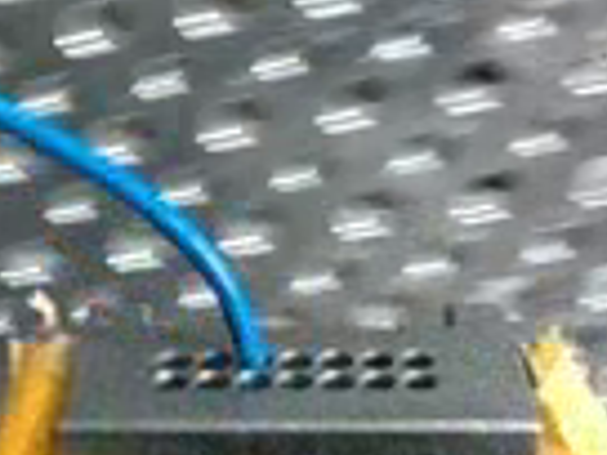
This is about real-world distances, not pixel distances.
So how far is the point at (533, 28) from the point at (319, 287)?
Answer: 2.3 inches
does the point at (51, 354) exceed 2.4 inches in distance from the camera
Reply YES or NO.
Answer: YES
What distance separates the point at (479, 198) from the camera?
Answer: 8.9 inches
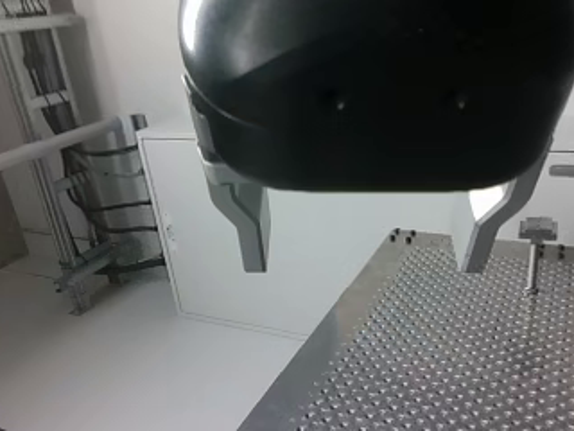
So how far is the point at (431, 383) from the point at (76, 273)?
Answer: 72.6 inches
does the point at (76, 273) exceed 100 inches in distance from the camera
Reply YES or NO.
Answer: NO
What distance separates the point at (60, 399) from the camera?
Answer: 67.3 inches
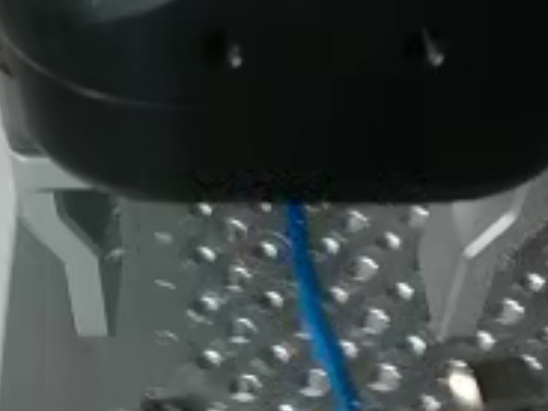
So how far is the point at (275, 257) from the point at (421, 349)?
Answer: 2.2 inches
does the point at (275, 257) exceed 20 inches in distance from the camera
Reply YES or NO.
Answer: NO
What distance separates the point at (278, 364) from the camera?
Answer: 10.3 inches
